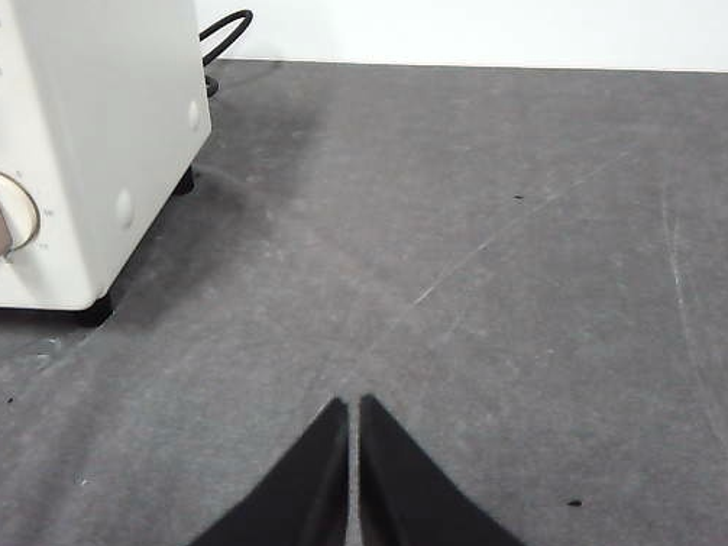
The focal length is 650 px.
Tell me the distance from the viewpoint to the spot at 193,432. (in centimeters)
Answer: About 27.0 centimeters.
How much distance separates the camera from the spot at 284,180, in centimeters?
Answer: About 45.9 centimeters.
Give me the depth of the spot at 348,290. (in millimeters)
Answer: About 352 millimeters.
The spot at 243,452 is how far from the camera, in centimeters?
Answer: About 26.2 centimeters.
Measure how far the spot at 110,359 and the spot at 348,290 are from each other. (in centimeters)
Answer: About 12.4 centimeters.
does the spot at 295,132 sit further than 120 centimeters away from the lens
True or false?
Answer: False.
